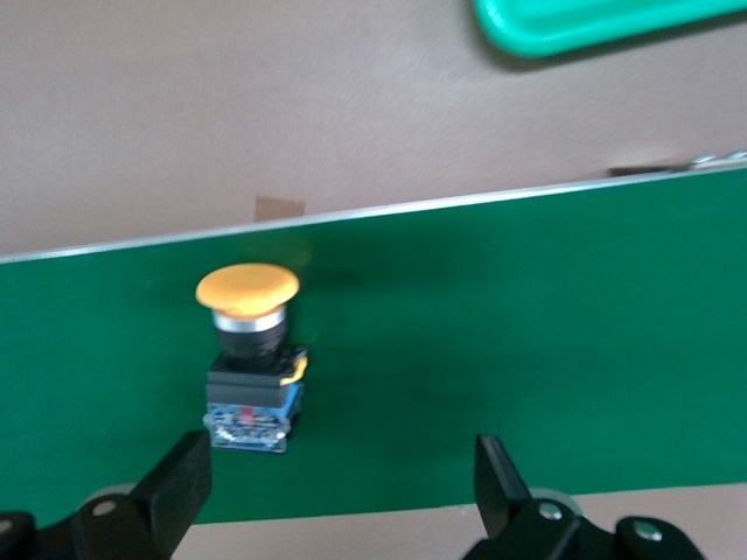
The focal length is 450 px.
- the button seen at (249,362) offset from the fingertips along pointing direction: 24 mm.
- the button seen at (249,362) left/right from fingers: 41 mm left.
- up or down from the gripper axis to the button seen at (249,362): Up.
